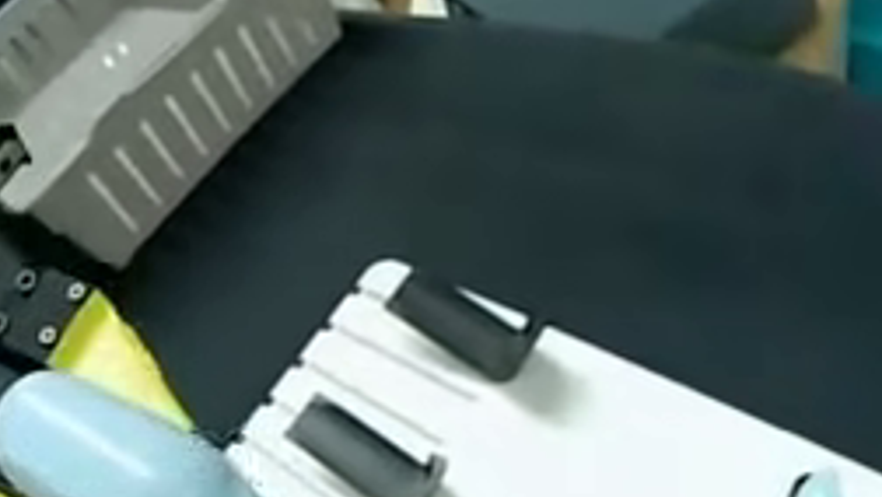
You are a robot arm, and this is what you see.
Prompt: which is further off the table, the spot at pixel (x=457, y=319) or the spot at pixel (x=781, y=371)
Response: The spot at pixel (x=457, y=319) is higher.

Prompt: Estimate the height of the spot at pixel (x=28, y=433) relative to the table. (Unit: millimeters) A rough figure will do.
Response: It's 168 millimetres up.

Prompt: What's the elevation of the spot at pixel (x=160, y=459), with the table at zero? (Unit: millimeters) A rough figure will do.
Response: It's 157 millimetres up.

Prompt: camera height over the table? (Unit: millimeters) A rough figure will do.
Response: It's 239 millimetres up.

